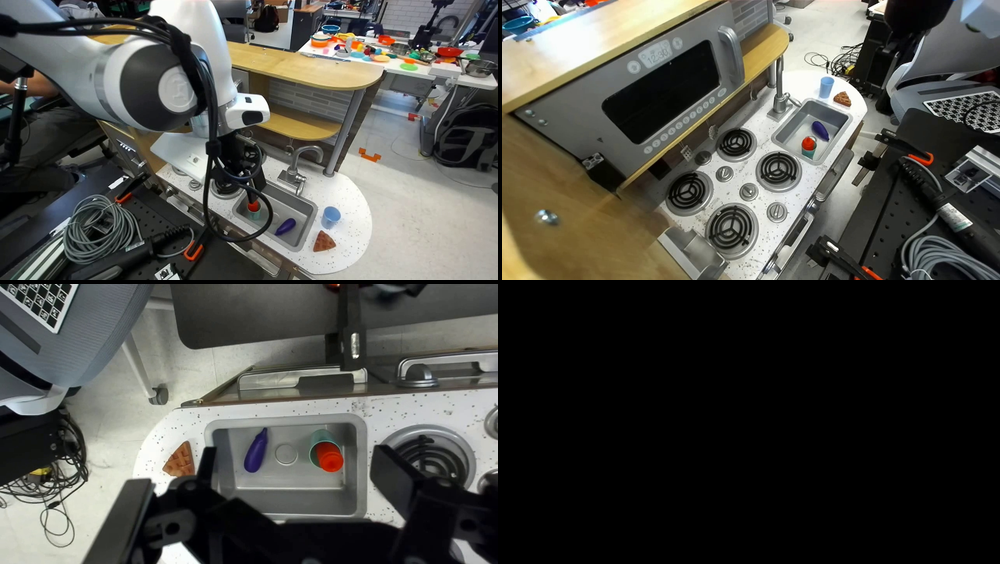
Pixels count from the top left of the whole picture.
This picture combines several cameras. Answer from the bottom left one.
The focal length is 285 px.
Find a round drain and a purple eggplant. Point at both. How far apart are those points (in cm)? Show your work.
Round drain: at (286, 454), depth ≈ 53.4 cm
Purple eggplant: at (256, 451), depth ≈ 52.6 cm
Gap in the image plane ≈ 5.7 cm
Depth gap = 53.4 - 52.6 = 0.8 cm
Straight-line distance = √(gap in the image plane² + depth gap²) = √(5.7² + 0.8²) = 5.8 cm
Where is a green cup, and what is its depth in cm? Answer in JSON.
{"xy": [321, 436], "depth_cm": 47.0}
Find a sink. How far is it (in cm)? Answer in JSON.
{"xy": [286, 422], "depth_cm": 44.0}
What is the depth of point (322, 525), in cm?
8.6
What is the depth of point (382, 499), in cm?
44.0
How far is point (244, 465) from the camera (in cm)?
54.1
